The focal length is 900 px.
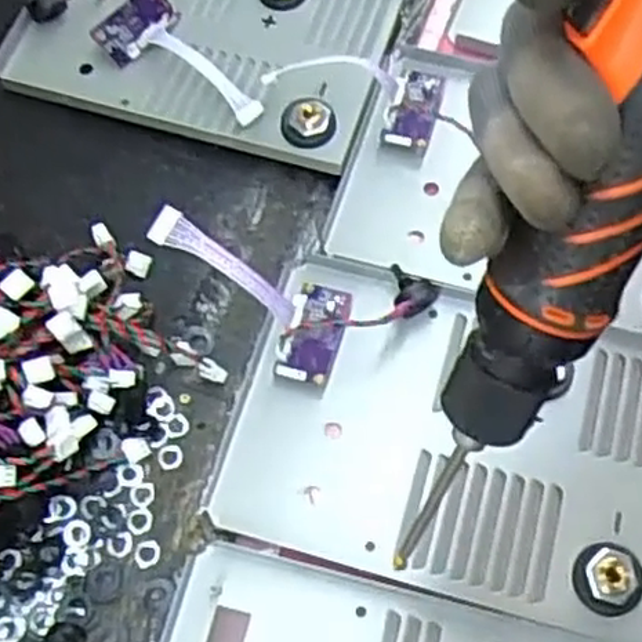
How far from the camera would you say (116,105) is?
0.62m

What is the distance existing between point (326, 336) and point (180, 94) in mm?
208

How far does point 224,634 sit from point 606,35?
390 millimetres

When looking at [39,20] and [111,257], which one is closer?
[111,257]

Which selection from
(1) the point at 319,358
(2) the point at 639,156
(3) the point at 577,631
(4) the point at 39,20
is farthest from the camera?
(4) the point at 39,20

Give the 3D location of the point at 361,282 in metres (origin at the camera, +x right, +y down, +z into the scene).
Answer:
(0.025, -0.025, 0.570)

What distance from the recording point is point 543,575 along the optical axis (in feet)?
1.65

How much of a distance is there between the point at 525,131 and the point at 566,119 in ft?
0.05

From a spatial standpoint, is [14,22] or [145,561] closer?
[145,561]

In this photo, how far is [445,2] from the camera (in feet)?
2.23

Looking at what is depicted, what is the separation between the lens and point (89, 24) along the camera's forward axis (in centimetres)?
63.3

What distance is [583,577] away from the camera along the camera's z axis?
1.638ft

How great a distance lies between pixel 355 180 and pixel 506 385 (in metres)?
0.35

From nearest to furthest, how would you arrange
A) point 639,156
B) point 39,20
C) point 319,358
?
1. point 639,156
2. point 319,358
3. point 39,20

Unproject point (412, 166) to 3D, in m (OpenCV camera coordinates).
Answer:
(0.063, -0.106, 0.612)

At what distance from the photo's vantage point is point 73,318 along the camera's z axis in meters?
0.50

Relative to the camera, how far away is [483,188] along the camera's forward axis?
252 millimetres

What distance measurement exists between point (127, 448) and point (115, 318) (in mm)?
78

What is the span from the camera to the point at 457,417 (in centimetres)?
29.2

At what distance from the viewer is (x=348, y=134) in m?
0.60

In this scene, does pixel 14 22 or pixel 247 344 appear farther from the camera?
pixel 14 22

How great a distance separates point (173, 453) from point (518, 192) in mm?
362

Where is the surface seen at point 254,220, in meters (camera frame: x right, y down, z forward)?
(-0.044, -0.068, 0.605)
